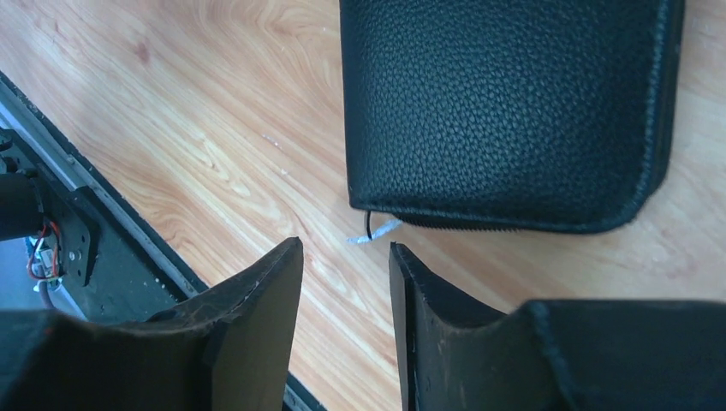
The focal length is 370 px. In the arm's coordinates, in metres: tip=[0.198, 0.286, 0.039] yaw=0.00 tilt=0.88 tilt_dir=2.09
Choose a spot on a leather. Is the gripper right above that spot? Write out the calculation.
Leather: at (510, 93)
Going straight down, the gripper lands at: (377, 234)
Gap right in the picture ≈ 0.059 m
Gap up in the picture ≈ 0.057 m
Picture right, in the arm's axes = (cos(yaw), sin(yaw)) = (cos(0.00), sin(0.00)) = (1.000, 0.000)
Picture up, in the arm's axes = (-sin(yaw), cos(yaw)) = (0.000, 1.000)
Move = gap right × picture right + gap up × picture up = 0.059 × (1.000, 0.000) + 0.057 × (0.000, 1.000) = (0.059, 0.057) m
Target = tip + move = (0.198, 0.286) + (0.059, 0.057) = (0.257, 0.343) m
Length of the move = √(0.059² + 0.057²) = 0.082 m
Lined up (within 0.02 m)? 0.082 ≥ 0.02, so no
